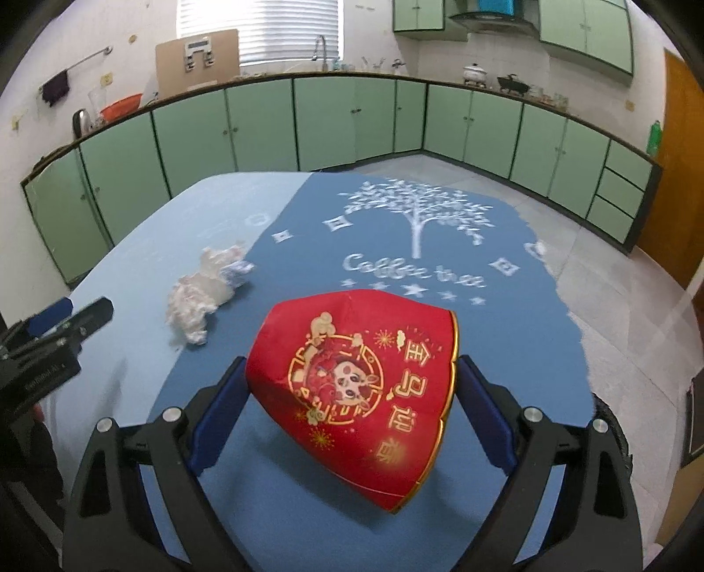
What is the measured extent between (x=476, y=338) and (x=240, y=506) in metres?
0.193

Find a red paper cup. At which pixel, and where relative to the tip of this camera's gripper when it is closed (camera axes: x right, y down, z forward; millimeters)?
(361, 387), offset (2, 0, -34)

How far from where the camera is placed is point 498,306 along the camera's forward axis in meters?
0.208

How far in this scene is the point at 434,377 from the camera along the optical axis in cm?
10.0

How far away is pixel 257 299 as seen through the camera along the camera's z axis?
0.705ft

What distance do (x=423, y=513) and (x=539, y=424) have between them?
0.287 ft

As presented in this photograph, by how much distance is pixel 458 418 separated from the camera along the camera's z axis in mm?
141

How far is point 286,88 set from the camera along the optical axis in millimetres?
1266

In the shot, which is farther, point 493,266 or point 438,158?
point 438,158

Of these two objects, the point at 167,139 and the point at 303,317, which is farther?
the point at 167,139

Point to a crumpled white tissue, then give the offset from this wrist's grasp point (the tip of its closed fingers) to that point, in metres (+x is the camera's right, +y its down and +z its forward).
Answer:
(205, 295), offset (-0.118, -0.031, 0.060)

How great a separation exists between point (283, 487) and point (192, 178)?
162.0cm

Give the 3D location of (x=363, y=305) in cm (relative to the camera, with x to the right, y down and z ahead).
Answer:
(0.4, 0.8, 11.6)

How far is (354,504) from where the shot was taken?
4.19 inches

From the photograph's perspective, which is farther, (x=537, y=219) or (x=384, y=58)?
(x=384, y=58)

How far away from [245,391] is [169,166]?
1.568 meters

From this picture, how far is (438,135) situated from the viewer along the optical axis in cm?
210.8

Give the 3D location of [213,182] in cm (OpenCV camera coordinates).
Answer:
(-26.9, -20.2, 43.5)

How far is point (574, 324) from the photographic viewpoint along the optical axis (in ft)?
0.615
